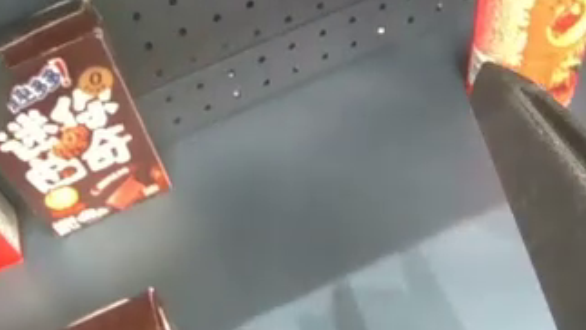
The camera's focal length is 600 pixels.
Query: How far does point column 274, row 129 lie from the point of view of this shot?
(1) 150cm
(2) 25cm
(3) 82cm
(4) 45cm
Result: 4
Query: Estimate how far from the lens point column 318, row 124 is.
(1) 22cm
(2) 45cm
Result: 2
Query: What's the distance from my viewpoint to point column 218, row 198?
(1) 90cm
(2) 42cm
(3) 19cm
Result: 2
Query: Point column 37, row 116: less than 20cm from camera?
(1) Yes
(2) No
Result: 2
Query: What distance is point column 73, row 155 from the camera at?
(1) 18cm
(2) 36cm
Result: 2
